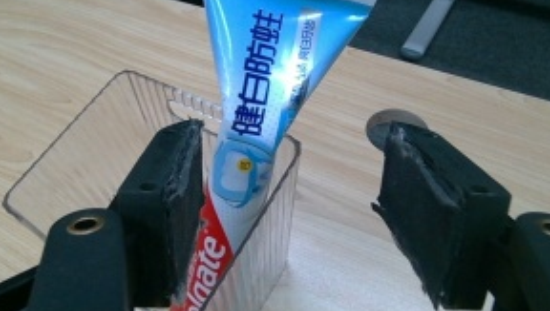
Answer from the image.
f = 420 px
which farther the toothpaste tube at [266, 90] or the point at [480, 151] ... The point at [480, 151]
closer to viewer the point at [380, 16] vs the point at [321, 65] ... The point at [321, 65]
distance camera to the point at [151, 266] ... 76 millimeters
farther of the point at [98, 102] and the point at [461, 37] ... The point at [461, 37]
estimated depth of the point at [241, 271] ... 176 millimeters
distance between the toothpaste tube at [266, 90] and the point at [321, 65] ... 21 millimeters
